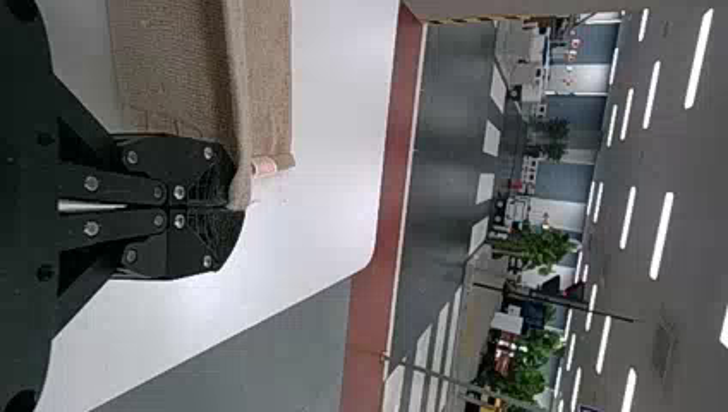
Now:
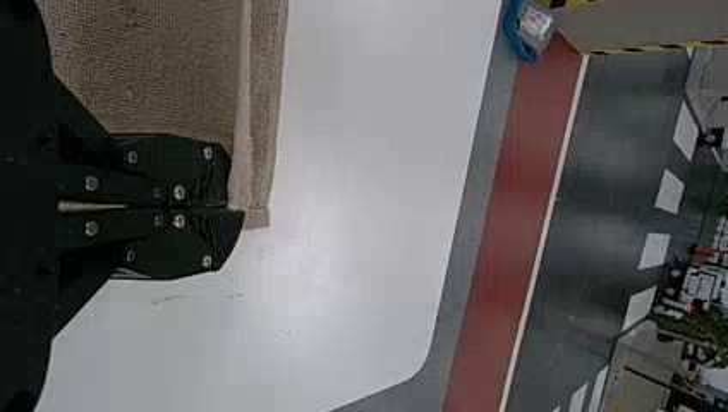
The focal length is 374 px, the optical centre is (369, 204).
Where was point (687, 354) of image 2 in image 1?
[511, 266]
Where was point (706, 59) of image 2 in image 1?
[506, 28]
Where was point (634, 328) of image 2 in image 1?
[476, 252]
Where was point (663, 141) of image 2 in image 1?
[484, 98]
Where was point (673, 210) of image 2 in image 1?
[495, 153]
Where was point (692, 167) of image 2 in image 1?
[504, 117]
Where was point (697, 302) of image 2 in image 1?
[515, 224]
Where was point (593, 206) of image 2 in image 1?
[440, 155]
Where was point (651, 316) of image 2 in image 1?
[487, 240]
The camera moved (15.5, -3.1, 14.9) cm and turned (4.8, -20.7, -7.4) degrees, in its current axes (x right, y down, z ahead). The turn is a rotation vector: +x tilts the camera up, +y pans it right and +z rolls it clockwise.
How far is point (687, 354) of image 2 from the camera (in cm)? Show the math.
Match in image 1: (511, 266)
Lens distortion: small
Without the rotation = (511, 266) rotated by (-4.8, 20.7, 7.4) degrees = (690, 352)
Parallax in x = 690 - 687 = 3 px, too small to triangulate
Depth ≈ 677.1 cm
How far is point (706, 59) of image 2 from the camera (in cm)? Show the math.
Match in image 1: (506, 28)
Lens distortion: small
Without the rotation = (506, 28) rotated by (-4.8, 20.7, 7.4) degrees = (709, 60)
Parallax in x = 709 - 706 = 3 px, too small to triangulate
Depth ≈ 495.5 cm
